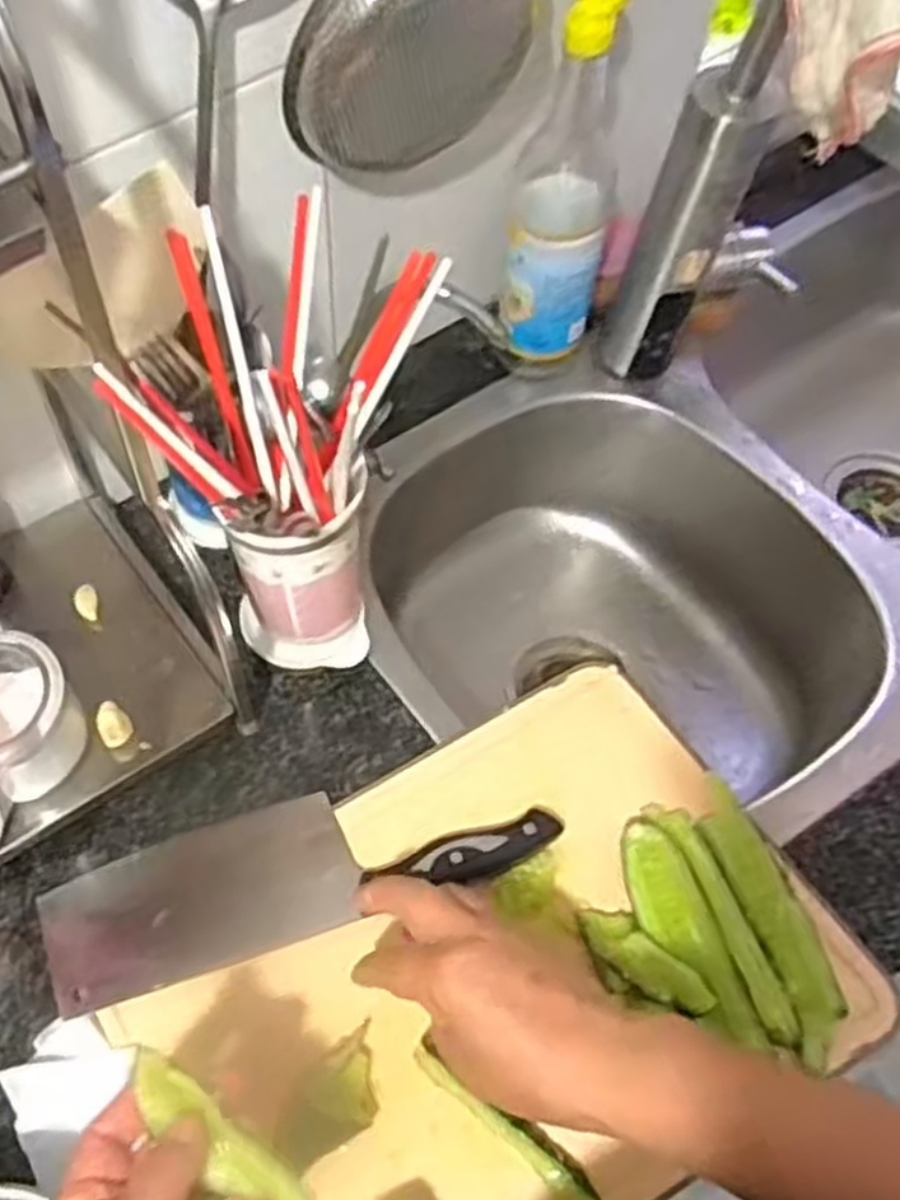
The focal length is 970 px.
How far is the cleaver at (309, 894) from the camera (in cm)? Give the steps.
Edge pixels: (50, 980), (552, 814)
Physical span ≈ 32.0 cm
Span in the image = √((552 − 50)² + (980 − 814)²) = 529 px
Depth = focal length × physical span / span in the image = 970 × 32.0 / 529 = 58.7 cm
